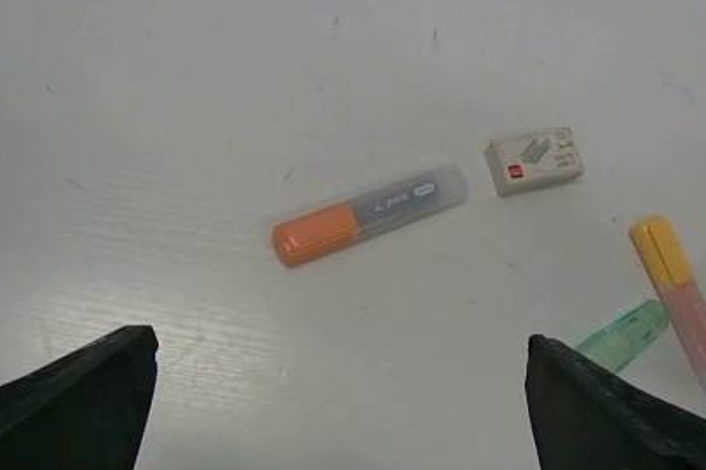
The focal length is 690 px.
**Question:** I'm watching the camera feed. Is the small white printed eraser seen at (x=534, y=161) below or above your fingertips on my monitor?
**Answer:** Above.

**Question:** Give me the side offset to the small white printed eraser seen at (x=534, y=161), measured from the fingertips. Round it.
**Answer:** Right 11 centimetres.

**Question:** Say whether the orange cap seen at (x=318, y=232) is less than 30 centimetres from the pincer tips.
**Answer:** Yes.

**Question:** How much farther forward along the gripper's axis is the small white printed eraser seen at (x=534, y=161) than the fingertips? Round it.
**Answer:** 23 centimetres.

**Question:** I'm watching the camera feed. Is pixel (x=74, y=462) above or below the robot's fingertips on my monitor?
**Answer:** Below.

